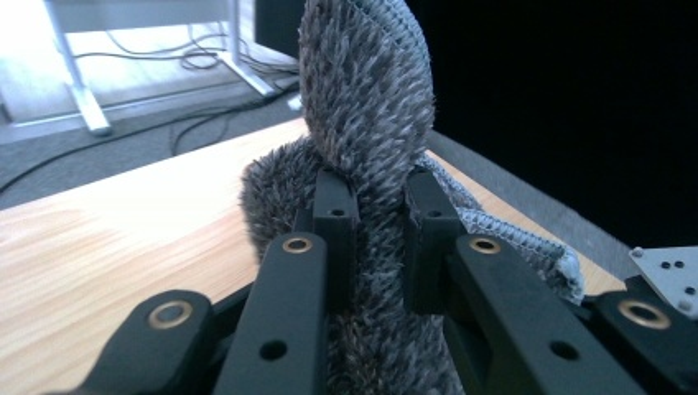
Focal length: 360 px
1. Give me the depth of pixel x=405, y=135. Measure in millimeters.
about 99 millimeters
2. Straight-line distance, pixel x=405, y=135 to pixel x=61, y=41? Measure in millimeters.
about 1956 millimeters
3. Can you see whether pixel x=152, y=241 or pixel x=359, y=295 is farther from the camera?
pixel x=152, y=241
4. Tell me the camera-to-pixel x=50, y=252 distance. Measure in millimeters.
about 335 millimeters
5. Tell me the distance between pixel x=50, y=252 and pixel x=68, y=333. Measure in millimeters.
about 93 millimeters
